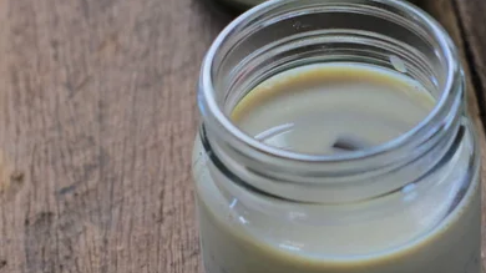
point-to-point distance the glass jar located at x=338, y=218–the white liquid in jar located at x=343, y=256	9mm.
depth of the white liquid in jar located at x=343, y=256	440mm.
the glass jar located at x=338, y=218 distance from lens	443mm.
